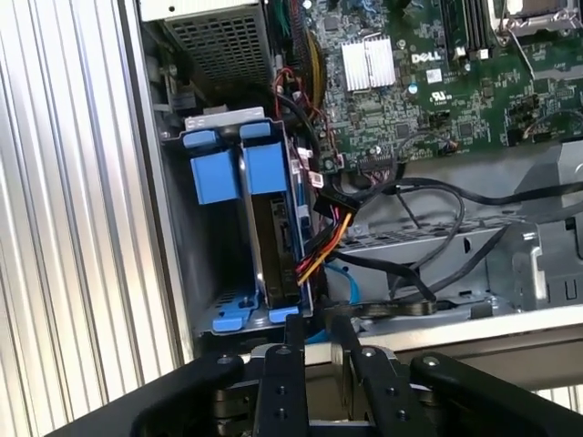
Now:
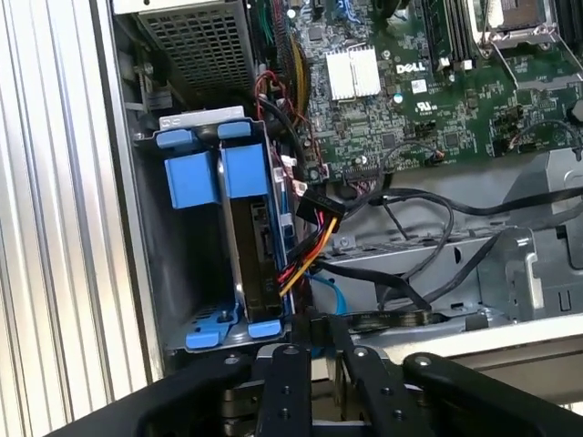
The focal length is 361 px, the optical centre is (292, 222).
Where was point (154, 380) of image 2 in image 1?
[182, 362]
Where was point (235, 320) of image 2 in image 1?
[255, 306]
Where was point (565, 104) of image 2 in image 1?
[581, 92]
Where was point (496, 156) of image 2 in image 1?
[509, 145]
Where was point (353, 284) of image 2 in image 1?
[366, 272]
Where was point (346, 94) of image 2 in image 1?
[361, 85]
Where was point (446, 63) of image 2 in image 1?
[462, 52]
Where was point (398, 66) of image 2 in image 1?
[413, 56]
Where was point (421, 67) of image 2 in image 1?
[436, 56]
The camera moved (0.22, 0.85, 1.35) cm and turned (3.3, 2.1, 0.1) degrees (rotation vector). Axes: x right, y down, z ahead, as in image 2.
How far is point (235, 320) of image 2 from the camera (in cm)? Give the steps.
Same point in image 1: (255, 306)
Lens distortion: small
With the camera's turn undone = (255, 306) rotated by (-3.3, -2.1, -0.1) degrees = (241, 329)
Shift in y = 329 - 320 = 9 px, too small to triangulate
Depth by eye ~ 20.9 cm
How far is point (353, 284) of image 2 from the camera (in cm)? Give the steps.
Same point in image 1: (366, 272)
Lens distortion: small
With the camera's turn undone = (366, 272) rotated by (-3.3, -2.1, -0.1) degrees = (353, 293)
Shift in y = 293 - 284 = 9 px, too small to triangulate
Depth by eye ~ 24.0 cm
